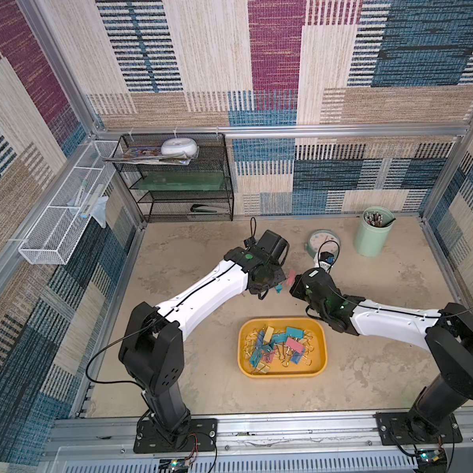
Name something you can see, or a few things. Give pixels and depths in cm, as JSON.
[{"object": "yellow plastic storage box", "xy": [268, 348], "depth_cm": 83.7}, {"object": "white wire mesh basket", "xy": [52, 240], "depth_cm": 71.2}, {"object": "magazines on shelf", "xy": [135, 155], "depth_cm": 92.8}, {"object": "mint green pen holder", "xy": [371, 241], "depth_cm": 105.3}, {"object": "black wire mesh shelf", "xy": [176, 176], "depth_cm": 109.1}, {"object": "white round device", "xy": [178, 146], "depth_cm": 90.9}]
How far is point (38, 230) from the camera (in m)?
0.69
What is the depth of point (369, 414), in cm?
79.0
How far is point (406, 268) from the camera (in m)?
1.07
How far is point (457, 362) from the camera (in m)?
0.46
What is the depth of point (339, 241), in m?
1.10
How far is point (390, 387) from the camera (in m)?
0.82
